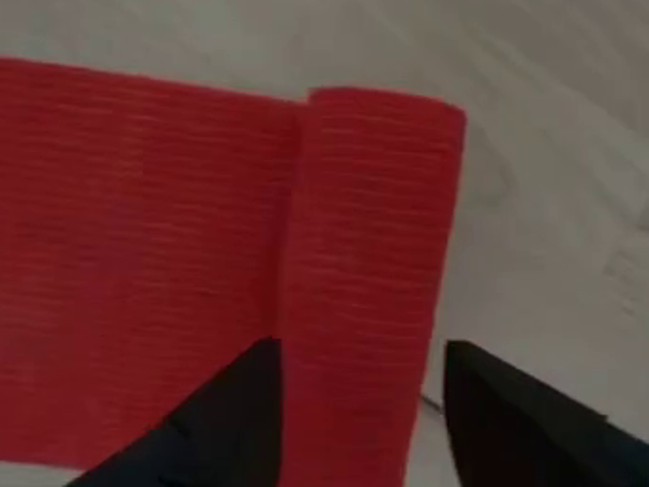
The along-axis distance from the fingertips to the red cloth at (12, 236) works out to 50 mm.
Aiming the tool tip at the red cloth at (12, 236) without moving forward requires 84 mm to the left and 6 mm up.
